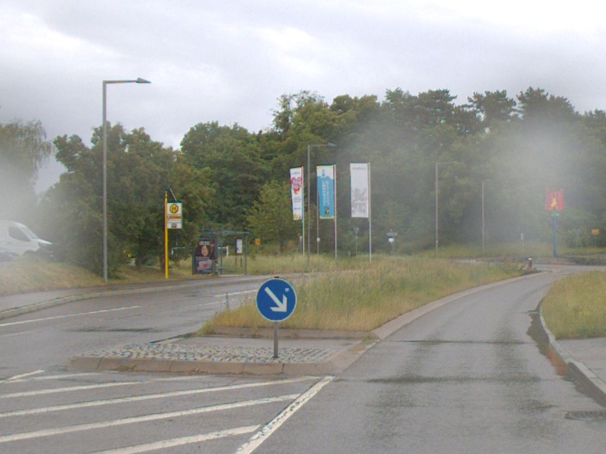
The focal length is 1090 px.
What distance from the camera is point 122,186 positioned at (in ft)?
161

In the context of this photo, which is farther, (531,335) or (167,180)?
(167,180)

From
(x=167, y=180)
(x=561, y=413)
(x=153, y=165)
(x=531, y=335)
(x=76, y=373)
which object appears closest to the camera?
(x=561, y=413)

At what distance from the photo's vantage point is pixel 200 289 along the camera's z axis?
15887 millimetres

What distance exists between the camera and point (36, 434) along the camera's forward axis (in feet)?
31.5

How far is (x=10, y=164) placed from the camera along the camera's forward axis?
6440cm

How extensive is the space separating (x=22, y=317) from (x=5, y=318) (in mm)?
383

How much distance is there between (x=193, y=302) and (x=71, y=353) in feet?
9.31

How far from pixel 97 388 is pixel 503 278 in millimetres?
52660

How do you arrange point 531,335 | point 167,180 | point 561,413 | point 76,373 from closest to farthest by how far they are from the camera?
point 561,413 < point 76,373 < point 531,335 < point 167,180

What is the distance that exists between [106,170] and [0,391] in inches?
1376

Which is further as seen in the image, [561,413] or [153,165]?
[153,165]

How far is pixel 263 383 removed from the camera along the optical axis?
13492 millimetres

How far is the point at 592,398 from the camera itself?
1233cm

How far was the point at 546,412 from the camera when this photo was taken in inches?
432

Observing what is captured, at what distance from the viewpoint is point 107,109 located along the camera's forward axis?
47244 mm

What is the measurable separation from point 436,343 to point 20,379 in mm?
5700

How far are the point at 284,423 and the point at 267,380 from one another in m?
3.73

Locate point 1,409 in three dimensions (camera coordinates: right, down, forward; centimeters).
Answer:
(-297, 174, 1125)

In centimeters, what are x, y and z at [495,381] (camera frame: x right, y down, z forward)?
(245, 189, 1377)

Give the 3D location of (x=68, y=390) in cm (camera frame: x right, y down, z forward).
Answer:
(-264, 177, 1279)

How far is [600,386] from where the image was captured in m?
12.8
